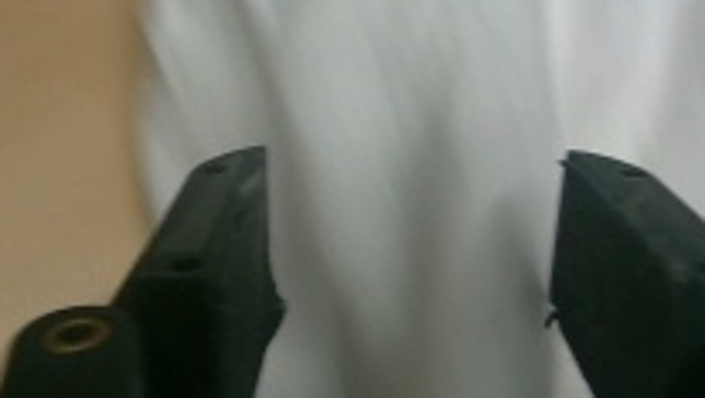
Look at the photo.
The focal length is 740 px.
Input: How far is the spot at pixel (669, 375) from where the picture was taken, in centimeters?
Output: 7.1
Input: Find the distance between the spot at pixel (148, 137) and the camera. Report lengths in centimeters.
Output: 17.6
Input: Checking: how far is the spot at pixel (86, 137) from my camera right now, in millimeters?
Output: 177
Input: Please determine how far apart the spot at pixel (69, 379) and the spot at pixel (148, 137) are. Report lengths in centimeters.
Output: 12.0
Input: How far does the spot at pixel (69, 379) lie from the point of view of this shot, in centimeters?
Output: 6.3
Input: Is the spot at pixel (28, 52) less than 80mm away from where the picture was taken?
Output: No.
